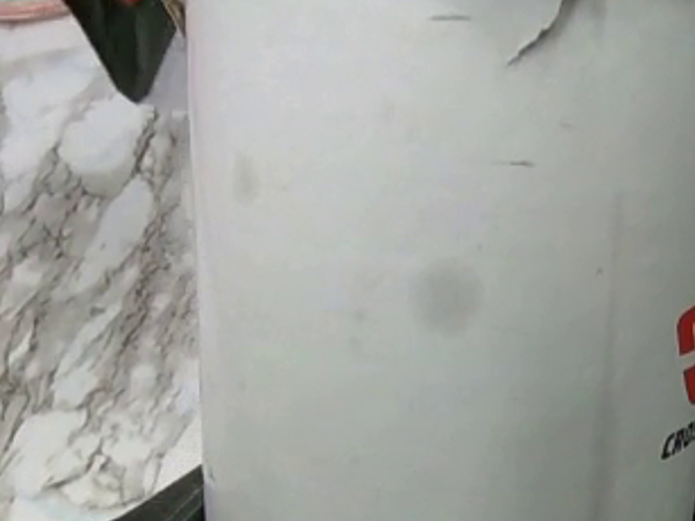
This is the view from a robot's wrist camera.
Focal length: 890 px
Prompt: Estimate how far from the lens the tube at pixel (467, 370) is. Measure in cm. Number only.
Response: 7.9

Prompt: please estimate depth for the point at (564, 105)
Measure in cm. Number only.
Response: 7.6

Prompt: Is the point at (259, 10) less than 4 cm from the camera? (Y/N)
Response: N

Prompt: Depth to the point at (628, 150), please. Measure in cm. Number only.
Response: 7.8

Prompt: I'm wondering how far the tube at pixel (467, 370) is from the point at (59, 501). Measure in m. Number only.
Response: 0.364

